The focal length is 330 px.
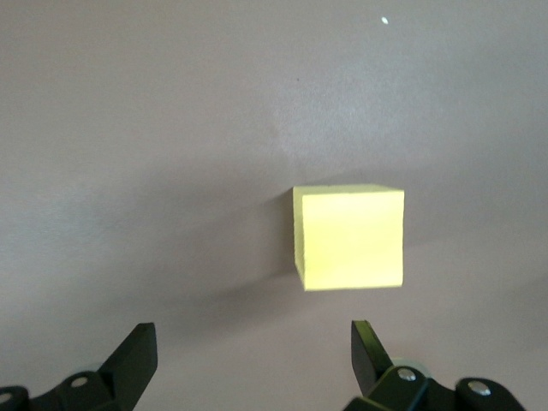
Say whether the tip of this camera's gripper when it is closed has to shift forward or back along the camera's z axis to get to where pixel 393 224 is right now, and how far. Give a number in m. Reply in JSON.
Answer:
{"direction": "forward", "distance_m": 0.039}

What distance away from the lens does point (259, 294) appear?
268mm

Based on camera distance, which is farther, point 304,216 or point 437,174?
point 437,174

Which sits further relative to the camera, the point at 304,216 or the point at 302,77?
the point at 302,77

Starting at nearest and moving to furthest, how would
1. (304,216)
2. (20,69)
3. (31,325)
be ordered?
(304,216), (20,69), (31,325)

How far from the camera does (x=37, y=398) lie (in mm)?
102

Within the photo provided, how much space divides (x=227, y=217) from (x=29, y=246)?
157 millimetres

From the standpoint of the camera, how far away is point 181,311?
0.879 feet

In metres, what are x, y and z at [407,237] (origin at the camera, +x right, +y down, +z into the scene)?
(0.105, 0.025, 0.265)

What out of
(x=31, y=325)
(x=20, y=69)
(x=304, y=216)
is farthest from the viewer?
(x=31, y=325)

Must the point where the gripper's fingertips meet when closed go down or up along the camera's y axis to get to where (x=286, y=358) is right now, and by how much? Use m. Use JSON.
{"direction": "down", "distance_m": 0.067}

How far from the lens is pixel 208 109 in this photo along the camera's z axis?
24.8cm

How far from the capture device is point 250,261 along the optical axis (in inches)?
10.39

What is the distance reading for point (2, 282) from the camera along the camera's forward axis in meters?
0.261

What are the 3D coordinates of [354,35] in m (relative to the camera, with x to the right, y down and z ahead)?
(0.057, -0.127, 0.243)

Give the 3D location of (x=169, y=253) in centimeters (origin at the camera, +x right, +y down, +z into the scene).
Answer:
(-8.4, 3.6, 26.1)

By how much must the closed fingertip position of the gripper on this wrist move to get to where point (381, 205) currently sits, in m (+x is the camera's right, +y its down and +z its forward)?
(0.075, -0.061, 0.038)

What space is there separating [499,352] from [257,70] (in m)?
0.307

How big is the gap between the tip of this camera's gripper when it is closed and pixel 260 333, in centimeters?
11.7

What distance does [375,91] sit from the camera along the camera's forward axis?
0.817 ft

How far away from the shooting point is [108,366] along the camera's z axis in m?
0.115

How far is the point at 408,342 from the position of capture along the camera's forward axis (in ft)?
0.910

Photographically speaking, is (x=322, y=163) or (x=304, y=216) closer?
(x=304, y=216)

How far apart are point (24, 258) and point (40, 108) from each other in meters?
0.117

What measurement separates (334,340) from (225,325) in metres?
0.091

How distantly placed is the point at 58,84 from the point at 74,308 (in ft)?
0.573
